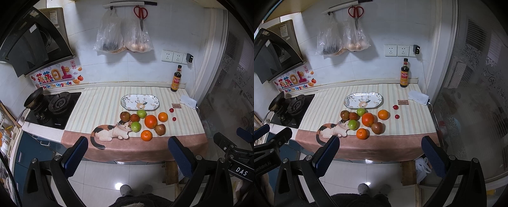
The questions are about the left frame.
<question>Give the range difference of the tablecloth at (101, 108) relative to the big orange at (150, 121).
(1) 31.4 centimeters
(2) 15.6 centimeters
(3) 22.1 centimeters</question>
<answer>2</answer>
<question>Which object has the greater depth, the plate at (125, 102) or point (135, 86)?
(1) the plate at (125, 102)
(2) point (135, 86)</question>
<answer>2</answer>
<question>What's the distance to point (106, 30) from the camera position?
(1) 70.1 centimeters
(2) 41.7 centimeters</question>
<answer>2</answer>
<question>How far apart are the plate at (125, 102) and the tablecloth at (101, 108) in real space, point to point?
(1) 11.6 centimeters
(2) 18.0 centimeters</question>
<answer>2</answer>
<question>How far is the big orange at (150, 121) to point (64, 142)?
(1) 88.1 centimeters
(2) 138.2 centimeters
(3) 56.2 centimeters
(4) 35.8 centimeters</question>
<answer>3</answer>
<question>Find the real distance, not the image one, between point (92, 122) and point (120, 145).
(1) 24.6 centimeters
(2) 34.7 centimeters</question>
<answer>1</answer>
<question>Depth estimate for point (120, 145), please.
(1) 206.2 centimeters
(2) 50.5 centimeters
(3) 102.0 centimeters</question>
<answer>2</answer>
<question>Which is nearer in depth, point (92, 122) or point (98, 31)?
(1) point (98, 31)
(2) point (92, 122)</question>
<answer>1</answer>
